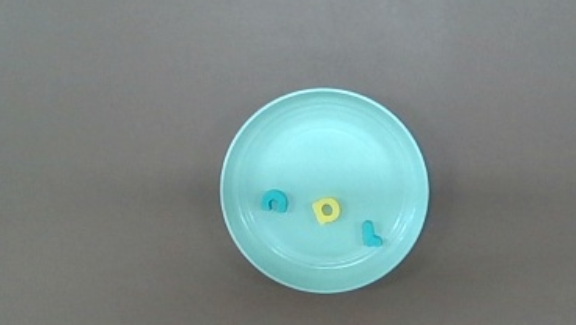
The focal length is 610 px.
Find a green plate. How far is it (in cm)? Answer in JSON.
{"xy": [323, 132], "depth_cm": 58.2}
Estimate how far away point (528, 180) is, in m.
0.588
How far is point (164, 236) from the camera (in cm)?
61.1
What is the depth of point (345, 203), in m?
0.595
